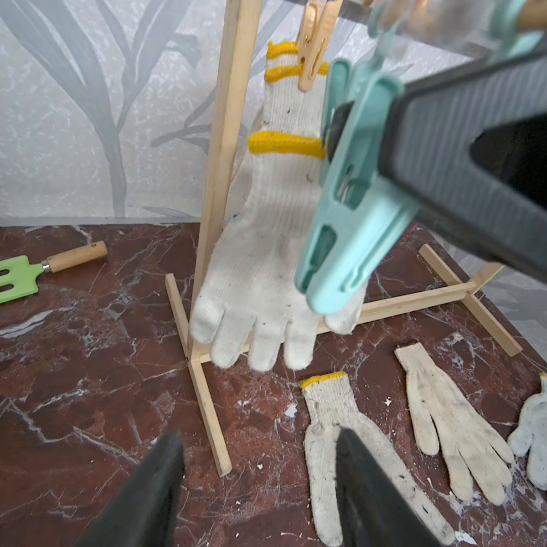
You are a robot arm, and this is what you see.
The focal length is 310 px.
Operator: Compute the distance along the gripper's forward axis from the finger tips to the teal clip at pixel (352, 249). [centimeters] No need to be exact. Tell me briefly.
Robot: I'd say 1 cm.
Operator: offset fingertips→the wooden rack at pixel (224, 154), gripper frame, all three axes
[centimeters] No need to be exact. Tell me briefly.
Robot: 2 cm left, 6 cm up and 16 cm forward from the fingertips.
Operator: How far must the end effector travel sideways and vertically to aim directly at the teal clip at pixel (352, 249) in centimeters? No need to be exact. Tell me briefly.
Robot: Slide 2 cm right and 6 cm up.
